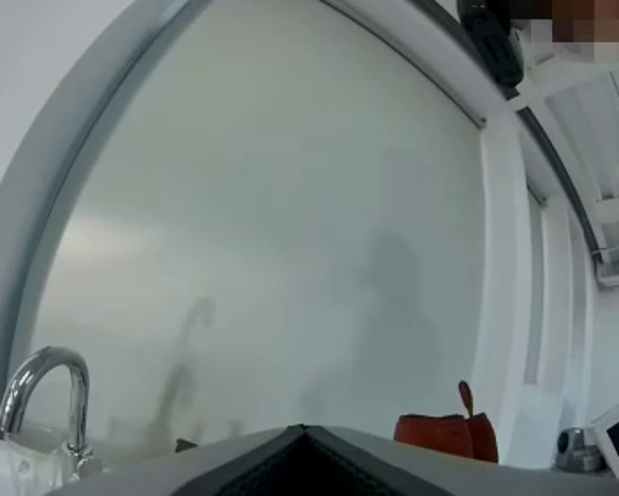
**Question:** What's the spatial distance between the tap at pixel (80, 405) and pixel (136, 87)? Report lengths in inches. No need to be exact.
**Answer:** 29 in

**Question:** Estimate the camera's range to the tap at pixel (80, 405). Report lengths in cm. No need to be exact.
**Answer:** 24 cm

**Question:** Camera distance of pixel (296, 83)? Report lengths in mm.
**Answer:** 847 mm

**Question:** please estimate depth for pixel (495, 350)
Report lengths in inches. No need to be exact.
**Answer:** 39 in

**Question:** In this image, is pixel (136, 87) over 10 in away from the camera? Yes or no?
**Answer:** yes

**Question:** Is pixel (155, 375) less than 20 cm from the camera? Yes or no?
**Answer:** no

